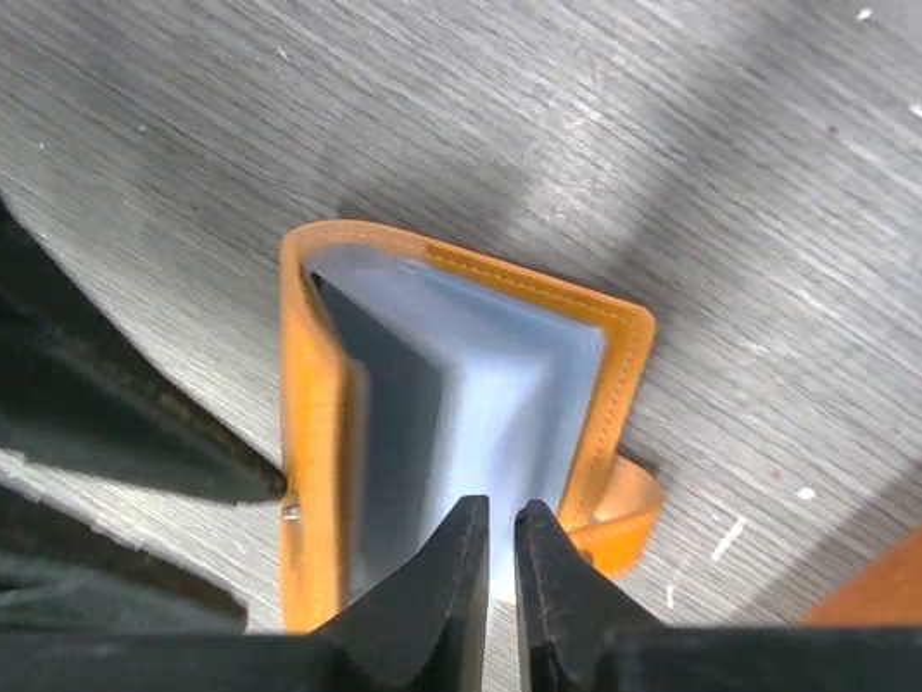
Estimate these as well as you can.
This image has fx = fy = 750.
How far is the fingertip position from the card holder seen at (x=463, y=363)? 1.3 inches
